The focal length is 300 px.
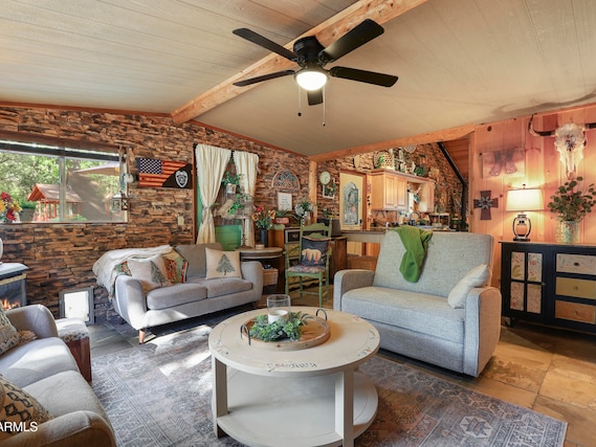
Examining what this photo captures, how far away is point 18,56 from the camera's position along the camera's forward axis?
2.24 m

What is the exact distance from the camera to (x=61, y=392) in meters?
1.26

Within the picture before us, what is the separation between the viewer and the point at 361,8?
6.71 ft

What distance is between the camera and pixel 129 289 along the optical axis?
9.34 ft

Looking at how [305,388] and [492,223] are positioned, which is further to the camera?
[492,223]

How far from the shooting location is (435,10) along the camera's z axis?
1995 mm

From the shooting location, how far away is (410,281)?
2.91 metres

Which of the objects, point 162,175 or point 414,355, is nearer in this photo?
point 414,355

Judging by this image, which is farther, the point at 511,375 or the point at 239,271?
the point at 239,271

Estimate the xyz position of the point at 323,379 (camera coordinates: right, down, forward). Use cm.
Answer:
(16, 102, 196)

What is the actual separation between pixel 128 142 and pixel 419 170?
6.94 m

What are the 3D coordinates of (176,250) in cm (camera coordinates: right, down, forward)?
(-150, 34, 370)

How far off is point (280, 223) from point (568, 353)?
384cm

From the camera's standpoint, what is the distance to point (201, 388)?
2.09m

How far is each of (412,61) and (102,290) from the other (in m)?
4.13

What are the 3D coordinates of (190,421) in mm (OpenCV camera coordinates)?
(-631, 1158, 1754)

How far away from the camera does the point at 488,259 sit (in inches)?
101

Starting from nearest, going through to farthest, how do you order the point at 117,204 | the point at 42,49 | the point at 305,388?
1. the point at 305,388
2. the point at 42,49
3. the point at 117,204

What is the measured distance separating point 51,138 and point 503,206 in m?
5.41

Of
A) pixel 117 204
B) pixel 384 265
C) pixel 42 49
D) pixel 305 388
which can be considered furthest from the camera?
pixel 117 204

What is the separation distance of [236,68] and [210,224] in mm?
2313

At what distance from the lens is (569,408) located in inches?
73.2

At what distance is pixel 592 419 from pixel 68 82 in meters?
4.66
